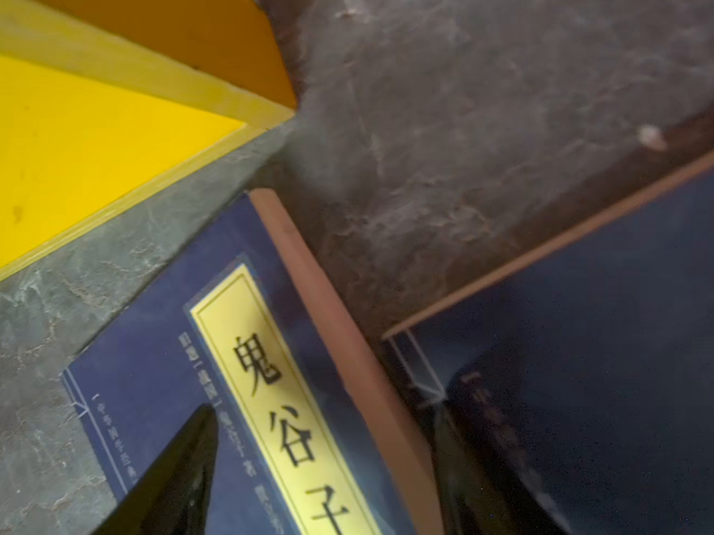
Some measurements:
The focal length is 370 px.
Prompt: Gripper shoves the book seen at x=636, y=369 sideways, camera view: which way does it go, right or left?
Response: right

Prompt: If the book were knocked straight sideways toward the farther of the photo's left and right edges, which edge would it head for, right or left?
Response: left

